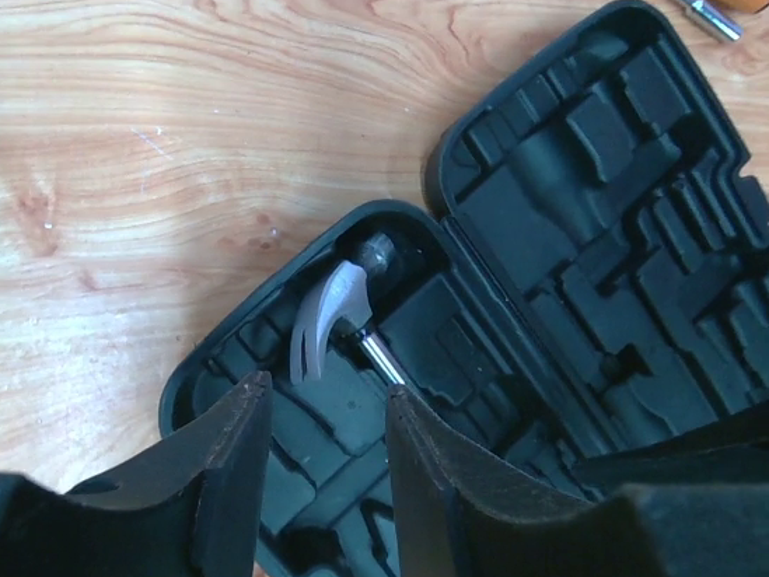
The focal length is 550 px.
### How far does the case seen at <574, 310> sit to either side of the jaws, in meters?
My estimate is 0.116 m to the right.

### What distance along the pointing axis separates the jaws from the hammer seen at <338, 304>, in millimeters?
Something like 61 mm.

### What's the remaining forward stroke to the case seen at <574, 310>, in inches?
Close to 3.7 in.

